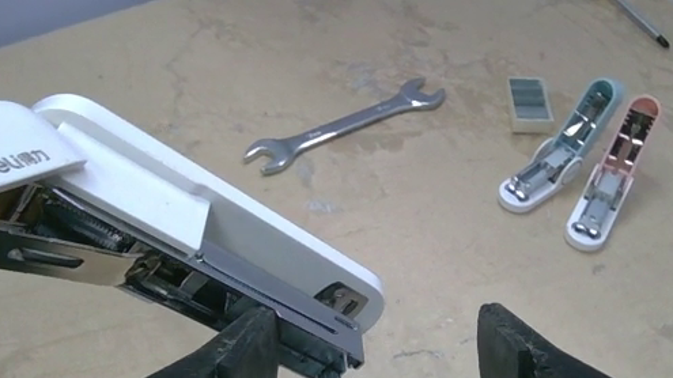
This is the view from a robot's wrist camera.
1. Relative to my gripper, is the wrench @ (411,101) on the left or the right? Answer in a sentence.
For the wrench, it's right.
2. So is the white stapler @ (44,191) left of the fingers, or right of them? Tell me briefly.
Confirmed: left.
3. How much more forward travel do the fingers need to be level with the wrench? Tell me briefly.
Approx. 31.4 cm.
